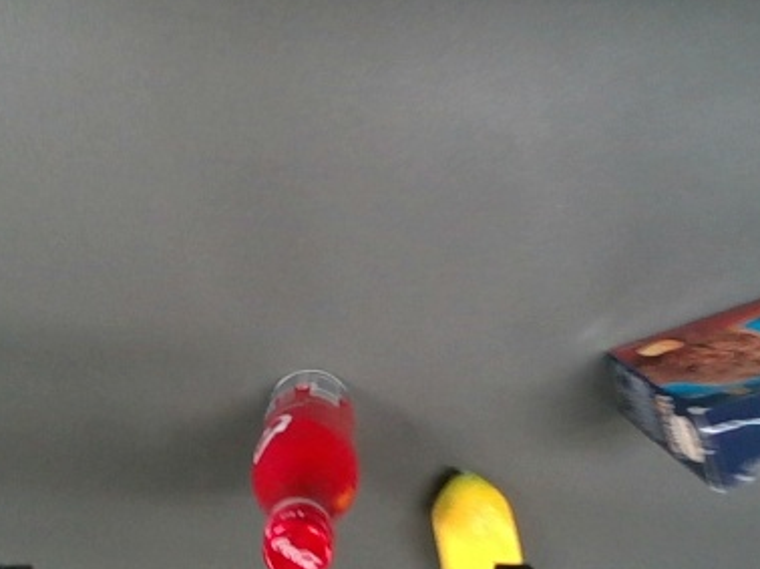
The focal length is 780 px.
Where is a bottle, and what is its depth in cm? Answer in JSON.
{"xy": [306, 461], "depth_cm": 35.5}
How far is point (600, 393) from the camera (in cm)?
47.9
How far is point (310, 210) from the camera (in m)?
0.46
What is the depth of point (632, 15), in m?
0.44
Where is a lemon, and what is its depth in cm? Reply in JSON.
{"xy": [471, 517], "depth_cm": 45.5}
